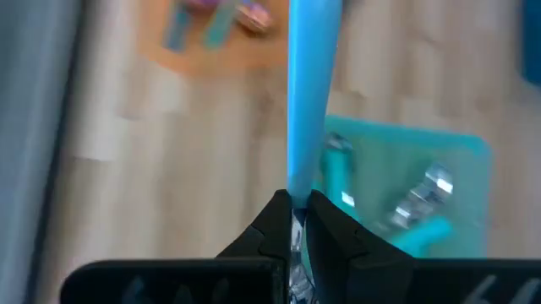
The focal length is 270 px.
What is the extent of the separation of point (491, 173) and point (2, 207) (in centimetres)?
57.2

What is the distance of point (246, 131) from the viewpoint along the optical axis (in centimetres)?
33.0

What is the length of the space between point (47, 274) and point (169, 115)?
9.21 inches

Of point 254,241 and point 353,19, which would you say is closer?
point 254,241

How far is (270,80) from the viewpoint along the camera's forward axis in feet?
1.096

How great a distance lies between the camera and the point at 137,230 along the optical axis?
0.321 meters

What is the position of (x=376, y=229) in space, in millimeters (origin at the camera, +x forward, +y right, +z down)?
(317, 120, 86)

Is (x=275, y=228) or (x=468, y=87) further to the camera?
(x=468, y=87)

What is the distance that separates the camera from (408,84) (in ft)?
1.087

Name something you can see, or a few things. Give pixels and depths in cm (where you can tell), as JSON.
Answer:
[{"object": "green tray", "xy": [461, 182], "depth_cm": 32.1}, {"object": "orange tray", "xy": [245, 51], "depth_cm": 33.7}, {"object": "utensil", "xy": [306, 93]}]

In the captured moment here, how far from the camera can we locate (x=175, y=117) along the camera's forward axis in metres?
0.332

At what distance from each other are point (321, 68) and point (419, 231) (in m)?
0.291

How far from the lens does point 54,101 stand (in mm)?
329

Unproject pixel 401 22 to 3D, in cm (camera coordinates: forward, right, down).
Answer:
(33.7, 15.9, -16.5)

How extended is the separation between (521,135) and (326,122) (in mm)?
233

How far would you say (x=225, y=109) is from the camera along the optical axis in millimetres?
332

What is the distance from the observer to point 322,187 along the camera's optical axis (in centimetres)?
30.9
